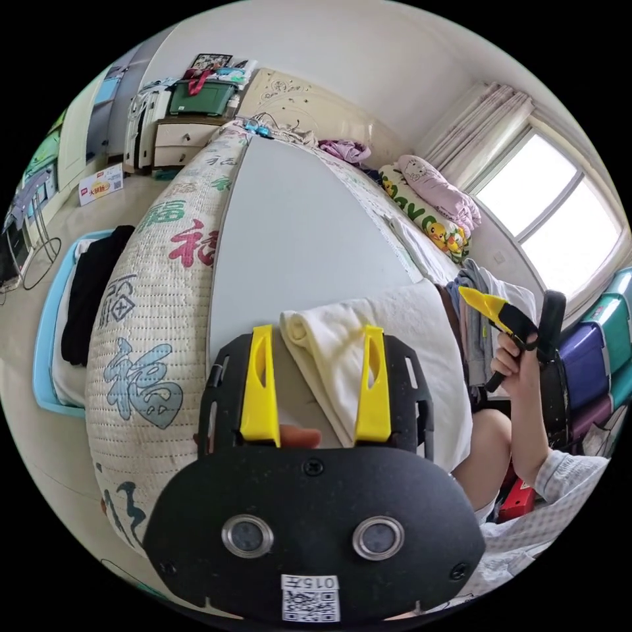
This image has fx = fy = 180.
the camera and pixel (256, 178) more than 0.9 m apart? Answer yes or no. No.
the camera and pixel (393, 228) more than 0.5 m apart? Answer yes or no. Yes.
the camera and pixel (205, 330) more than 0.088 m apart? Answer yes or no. Yes.
